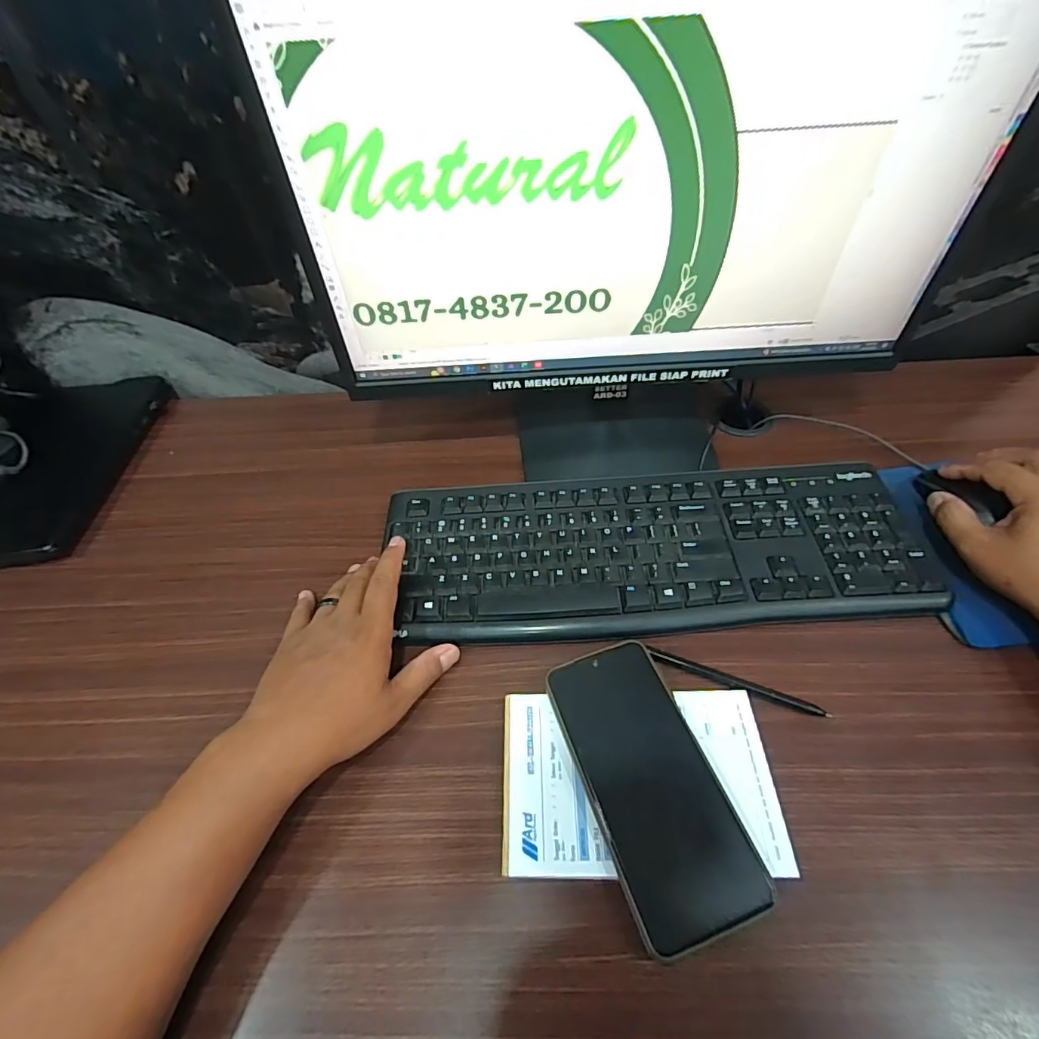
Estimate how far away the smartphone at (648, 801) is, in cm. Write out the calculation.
Edges: (600, 650), (716, 938)
Real span across the view ~ 19.4 cm
Span in pixels = sqrt((716 - 600)**2 + (938 - 650)**2) = 310 px
Focal length ~ 500 px
Depth = focal length * real span / span in pixels = 500 * 19.4 / 310 = 31.3 cm
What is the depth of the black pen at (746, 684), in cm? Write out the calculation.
Edges: (648, 653), (829, 716)
Real span across the view ~ 13.5 cm
Span in pixels = sqrt((829 - 648)**2 + (716 - 653)**2) = 192 px
Depth = focal length * real span / span in pixels = 500 * 13.5 / 192 = 35.2 cm
